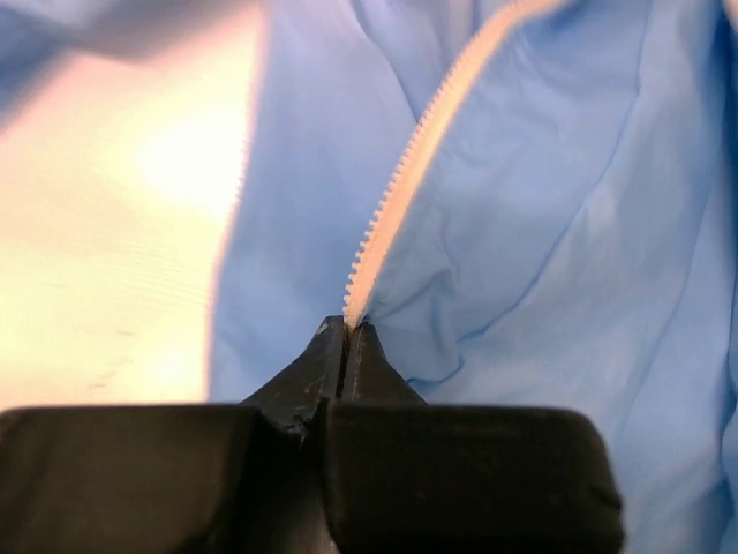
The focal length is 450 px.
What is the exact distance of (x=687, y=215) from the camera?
241mm

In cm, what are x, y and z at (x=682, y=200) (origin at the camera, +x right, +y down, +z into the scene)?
(16.7, -4.3, 23.9)

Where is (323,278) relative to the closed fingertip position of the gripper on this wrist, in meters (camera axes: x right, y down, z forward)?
(-0.019, -0.018, 0.103)

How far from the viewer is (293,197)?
25.4 cm

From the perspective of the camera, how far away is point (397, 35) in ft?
0.77

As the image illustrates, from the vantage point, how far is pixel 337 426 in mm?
34

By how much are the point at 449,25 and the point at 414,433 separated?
244 mm

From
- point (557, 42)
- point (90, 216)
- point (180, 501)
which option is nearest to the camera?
point (180, 501)

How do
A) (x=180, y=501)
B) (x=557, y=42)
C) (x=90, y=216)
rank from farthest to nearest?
1. (x=90, y=216)
2. (x=557, y=42)
3. (x=180, y=501)

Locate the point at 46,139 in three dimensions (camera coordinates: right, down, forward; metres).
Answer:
(-0.186, -0.082, 0.259)

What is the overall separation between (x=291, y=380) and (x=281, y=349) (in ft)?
0.54

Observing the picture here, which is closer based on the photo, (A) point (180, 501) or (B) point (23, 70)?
(A) point (180, 501)

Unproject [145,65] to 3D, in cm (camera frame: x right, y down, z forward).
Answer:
(-12.6, -12.2, 25.3)

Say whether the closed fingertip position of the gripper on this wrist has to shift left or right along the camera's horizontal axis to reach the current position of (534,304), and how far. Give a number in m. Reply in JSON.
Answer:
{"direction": "right", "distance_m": 0.089}

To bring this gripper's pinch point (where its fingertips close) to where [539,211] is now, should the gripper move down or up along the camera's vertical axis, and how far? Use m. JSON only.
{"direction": "up", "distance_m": 0.051}

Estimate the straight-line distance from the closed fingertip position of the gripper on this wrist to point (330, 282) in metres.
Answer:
0.10

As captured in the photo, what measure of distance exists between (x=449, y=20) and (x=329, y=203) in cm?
11.2

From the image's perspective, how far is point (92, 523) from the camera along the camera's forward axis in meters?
0.03

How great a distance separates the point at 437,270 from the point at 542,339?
0.236ft

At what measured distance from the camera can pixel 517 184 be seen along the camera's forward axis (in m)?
0.22

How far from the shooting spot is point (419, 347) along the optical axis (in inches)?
8.32

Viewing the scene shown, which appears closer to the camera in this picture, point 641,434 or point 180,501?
point 180,501

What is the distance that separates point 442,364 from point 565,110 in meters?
0.14

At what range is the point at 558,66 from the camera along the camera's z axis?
8.97 inches

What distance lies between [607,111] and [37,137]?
314 mm

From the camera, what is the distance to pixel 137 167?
25.9cm
